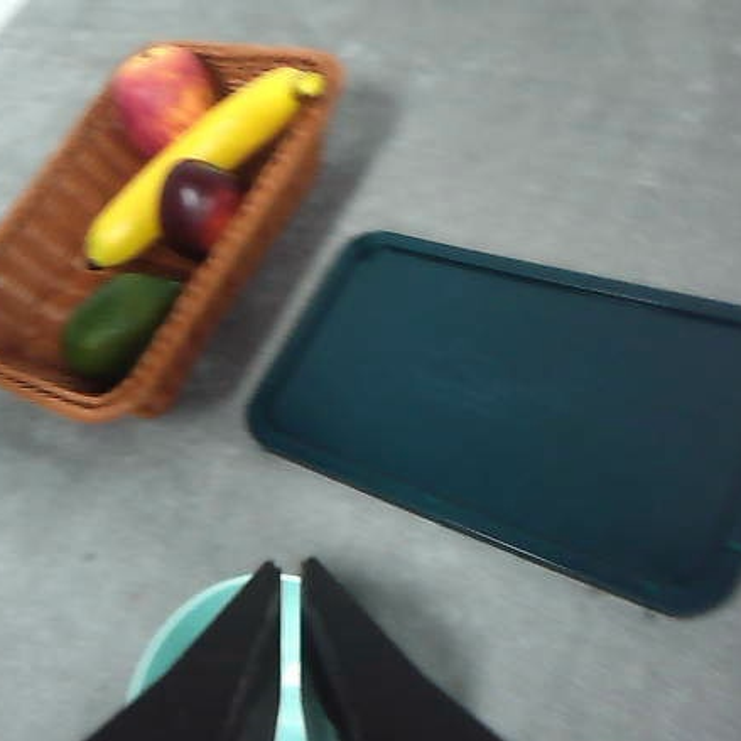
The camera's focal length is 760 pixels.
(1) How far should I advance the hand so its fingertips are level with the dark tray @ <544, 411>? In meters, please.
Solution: Close to 0.268 m.
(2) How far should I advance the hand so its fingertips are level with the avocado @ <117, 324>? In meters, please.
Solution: Close to 0.339 m.
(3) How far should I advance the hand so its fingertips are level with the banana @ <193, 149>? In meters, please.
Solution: Close to 0.425 m.
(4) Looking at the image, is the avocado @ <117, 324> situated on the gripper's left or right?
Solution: It's left for the avocado @ <117, 324>.
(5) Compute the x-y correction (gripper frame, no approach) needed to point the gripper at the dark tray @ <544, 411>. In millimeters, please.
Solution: To line the gripper up with the dark tray @ <544, 411> in its own frame, it should move 135 mm to the right and 77 mm down.
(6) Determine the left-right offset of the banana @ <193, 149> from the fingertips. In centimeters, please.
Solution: Roughly 6.2 cm to the left.
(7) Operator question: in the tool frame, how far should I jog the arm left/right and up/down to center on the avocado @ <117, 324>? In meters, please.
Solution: In the end effector's frame, pointing the fingers straight at the avocado @ <117, 324> calls for a shift of 0.102 m to the left and 0.049 m down.
